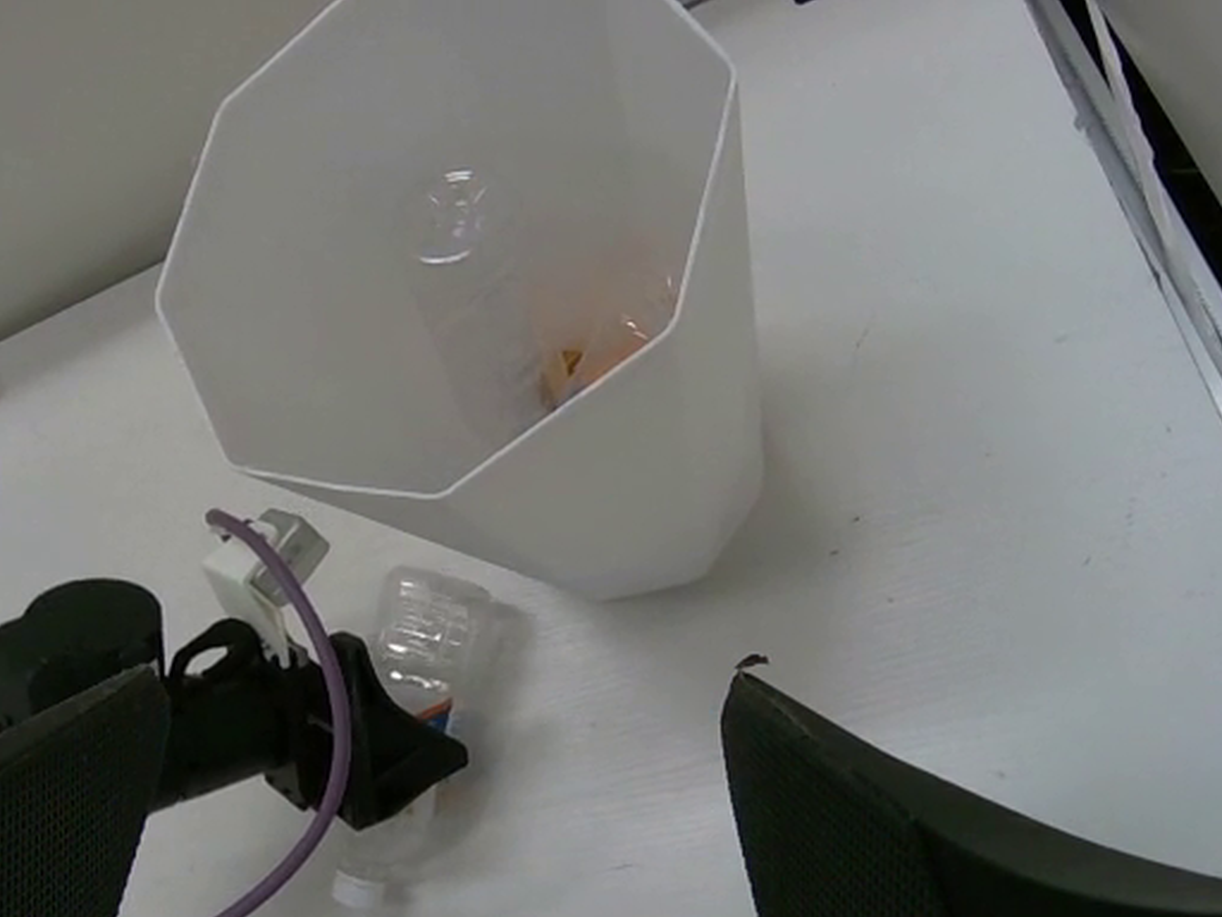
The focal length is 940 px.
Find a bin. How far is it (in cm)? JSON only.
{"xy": [593, 106], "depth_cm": 39.1}
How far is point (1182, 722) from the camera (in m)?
0.434
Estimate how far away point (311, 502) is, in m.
0.668
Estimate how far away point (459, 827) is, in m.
0.568
